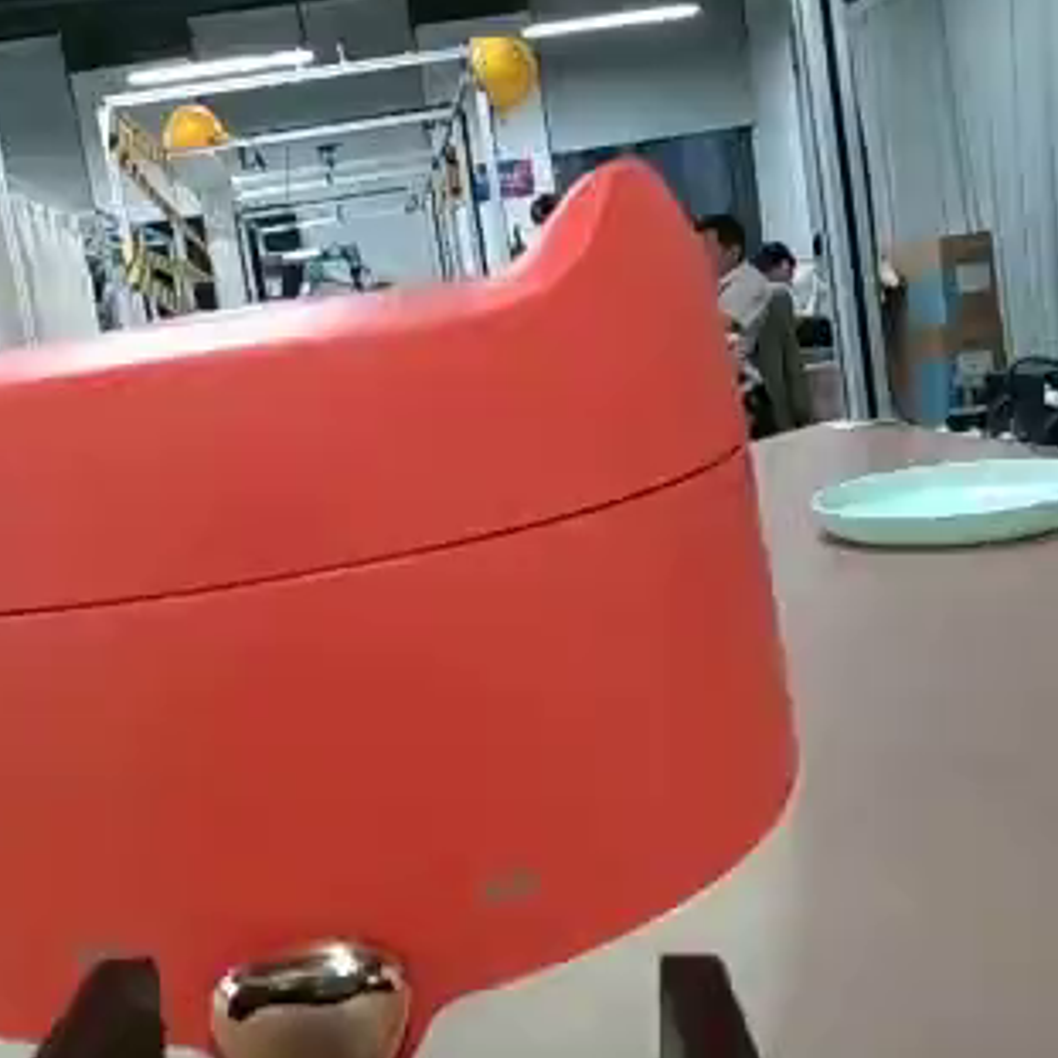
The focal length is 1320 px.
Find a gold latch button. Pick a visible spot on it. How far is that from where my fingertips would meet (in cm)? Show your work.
Where the fingertips would meet: at (418, 994), depth ≈ 15.6 cm
Gold latch button: at (314, 1022), depth ≈ 17.5 cm
Ahead = object depth − fingertip depth = 17.5 − 15.6 = 1.9 cm
Right of the fingertips ≈ -1.5 cm
Down from the fingertips ≈ 1.1 cm
Total distance = √(ahead² + right² + down²) = √(1.9² + (-1.5)² + 1.1²) = 2.7 cm
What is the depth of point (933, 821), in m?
0.41
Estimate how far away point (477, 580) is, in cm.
17.9
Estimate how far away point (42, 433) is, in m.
0.17
